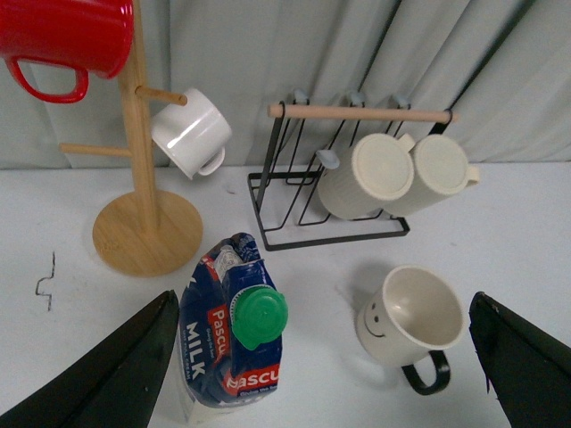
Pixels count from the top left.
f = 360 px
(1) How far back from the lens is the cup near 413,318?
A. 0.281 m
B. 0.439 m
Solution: B
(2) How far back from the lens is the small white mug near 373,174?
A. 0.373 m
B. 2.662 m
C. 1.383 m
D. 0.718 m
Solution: A
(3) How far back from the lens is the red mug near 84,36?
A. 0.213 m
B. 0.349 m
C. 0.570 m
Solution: A
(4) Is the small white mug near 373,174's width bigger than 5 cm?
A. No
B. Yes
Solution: B
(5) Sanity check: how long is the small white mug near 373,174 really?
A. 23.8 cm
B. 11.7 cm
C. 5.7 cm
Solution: B
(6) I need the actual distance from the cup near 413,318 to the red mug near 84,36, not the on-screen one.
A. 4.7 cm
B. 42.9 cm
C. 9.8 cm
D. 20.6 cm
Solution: B
